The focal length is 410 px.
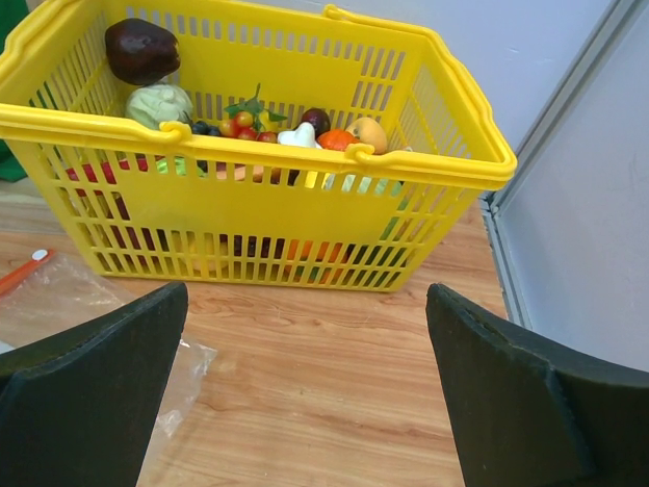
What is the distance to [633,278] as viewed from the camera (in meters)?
0.444

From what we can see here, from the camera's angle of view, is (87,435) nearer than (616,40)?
Yes

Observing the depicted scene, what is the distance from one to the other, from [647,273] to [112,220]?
554 mm

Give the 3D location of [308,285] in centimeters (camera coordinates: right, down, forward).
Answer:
(-2.0, 5.3, 50.8)

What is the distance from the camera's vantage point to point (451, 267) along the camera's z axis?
598 millimetres

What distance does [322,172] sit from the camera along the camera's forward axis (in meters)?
0.336

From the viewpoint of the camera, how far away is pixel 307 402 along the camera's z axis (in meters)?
0.427

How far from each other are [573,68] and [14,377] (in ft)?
2.376

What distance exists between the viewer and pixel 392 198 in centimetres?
37.8

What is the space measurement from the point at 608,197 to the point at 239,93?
51.1 centimetres

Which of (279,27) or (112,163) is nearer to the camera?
(112,163)

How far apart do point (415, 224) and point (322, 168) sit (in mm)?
134

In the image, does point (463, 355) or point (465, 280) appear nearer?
point (463, 355)

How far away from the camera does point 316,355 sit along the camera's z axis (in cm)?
46.5

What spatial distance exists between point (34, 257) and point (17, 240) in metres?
0.044

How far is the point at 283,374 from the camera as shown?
442mm

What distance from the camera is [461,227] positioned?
0.664 meters

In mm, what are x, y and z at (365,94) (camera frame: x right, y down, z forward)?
(62, -224, 605)

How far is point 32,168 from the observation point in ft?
1.085

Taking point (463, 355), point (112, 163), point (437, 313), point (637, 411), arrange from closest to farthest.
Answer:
point (637, 411), point (463, 355), point (437, 313), point (112, 163)

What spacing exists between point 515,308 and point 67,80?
63.1cm

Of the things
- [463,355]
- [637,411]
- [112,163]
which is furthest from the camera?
[112,163]

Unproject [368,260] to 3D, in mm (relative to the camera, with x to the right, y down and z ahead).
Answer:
(52, 20, 477)
